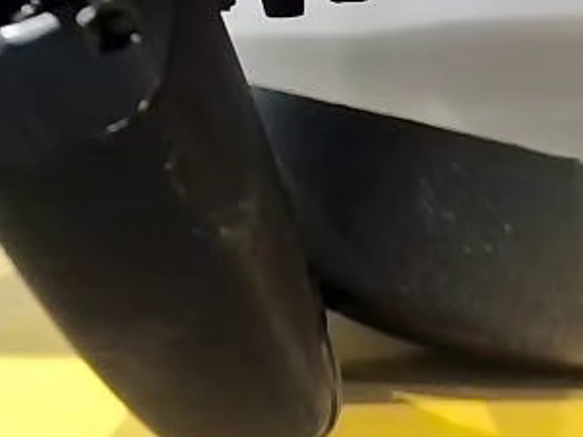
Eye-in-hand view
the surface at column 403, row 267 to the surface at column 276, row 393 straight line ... 4.1 centimetres.
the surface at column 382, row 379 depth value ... 14.4 centimetres.
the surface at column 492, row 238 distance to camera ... 11.6 centimetres.
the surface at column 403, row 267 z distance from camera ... 11.4 centimetres.
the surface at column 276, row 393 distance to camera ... 8.5 centimetres.
